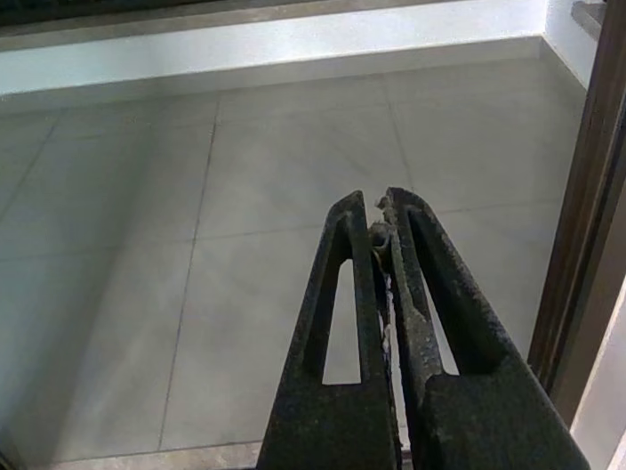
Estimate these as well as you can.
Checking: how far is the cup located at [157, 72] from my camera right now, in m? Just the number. not visible
From where this photo was taken, how far away is the spot at [499, 99], in m? Just the number. 1.69
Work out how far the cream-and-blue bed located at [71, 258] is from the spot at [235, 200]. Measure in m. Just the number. not found
Where in the image can you see the brown jamb? [605, 170]
